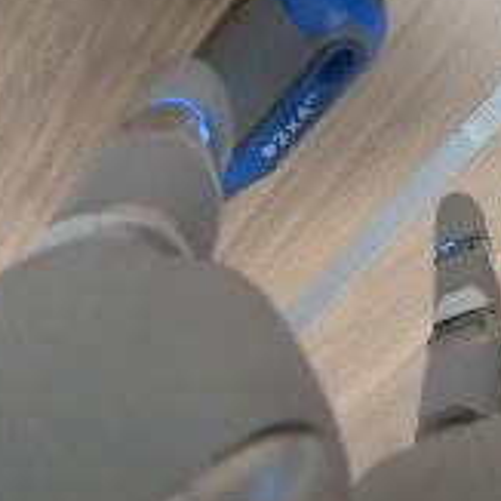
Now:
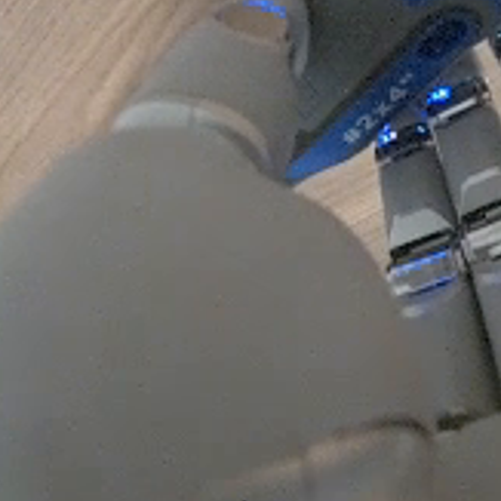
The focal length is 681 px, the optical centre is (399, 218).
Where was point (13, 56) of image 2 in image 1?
out of view
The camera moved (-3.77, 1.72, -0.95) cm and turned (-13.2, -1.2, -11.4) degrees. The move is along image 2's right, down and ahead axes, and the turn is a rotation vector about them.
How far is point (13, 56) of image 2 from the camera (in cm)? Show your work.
Match in image 1: out of view, so can't triangulate
Estimated depth ≈ 24.8 cm
